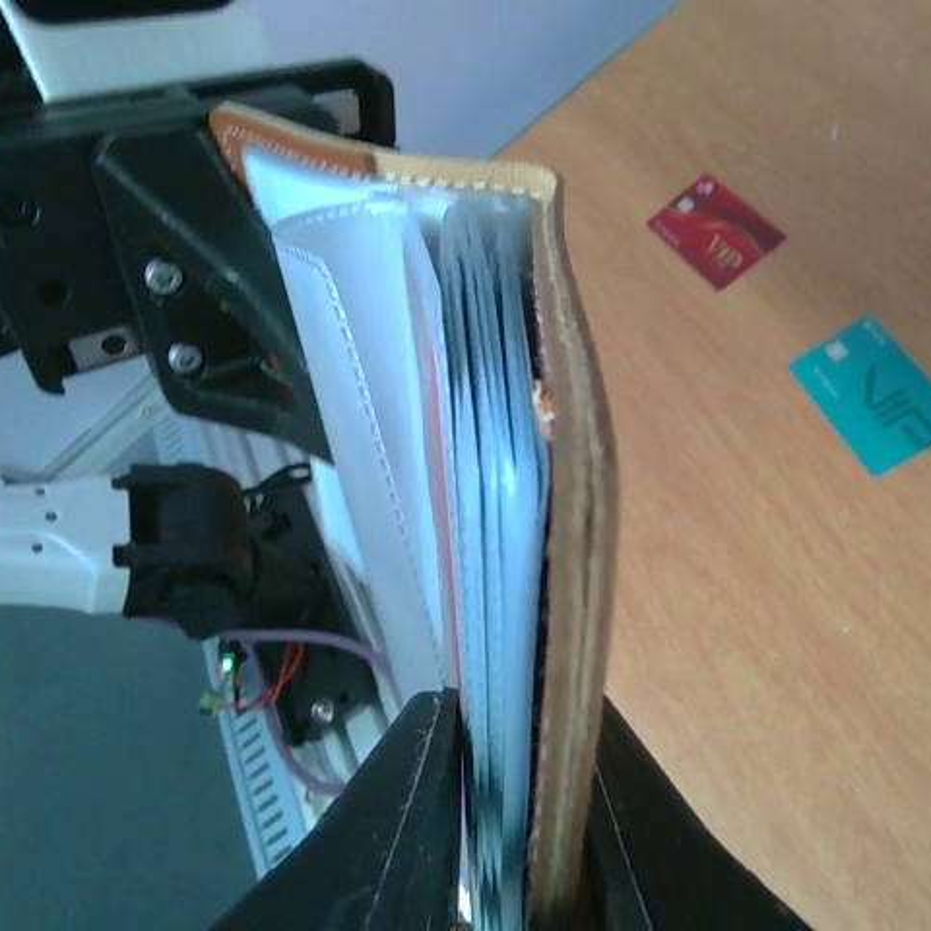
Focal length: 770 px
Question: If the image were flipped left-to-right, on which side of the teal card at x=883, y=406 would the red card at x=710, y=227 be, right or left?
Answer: right

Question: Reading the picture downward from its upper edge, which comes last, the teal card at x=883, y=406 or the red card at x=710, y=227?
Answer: the teal card

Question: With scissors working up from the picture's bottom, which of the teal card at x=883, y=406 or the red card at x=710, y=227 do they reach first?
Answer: the teal card

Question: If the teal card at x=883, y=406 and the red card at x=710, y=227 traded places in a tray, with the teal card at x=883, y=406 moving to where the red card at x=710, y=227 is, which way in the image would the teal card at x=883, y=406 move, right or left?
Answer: left

